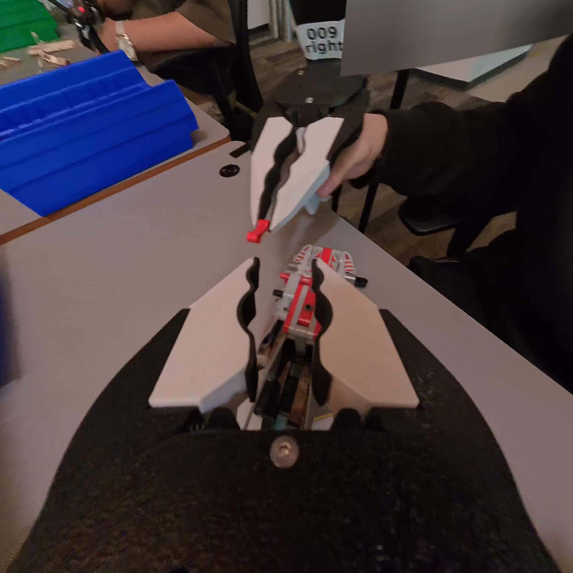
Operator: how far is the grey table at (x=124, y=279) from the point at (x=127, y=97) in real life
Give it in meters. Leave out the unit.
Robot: 0.252
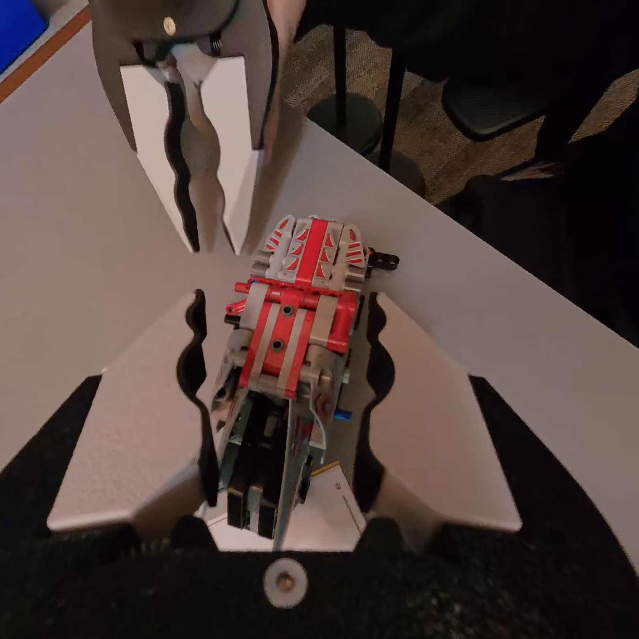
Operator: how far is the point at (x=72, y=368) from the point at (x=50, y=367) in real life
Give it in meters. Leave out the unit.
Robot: 0.018
